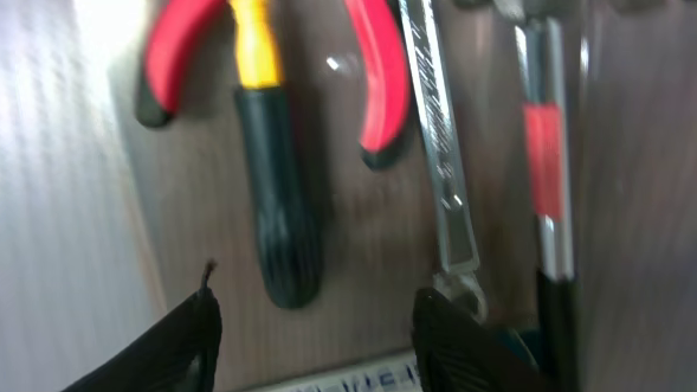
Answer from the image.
**Question:** fingertips to the yellow-and-black screwdriver handle at (285, 222) under 60 millimeters?
**Answer:** Yes.

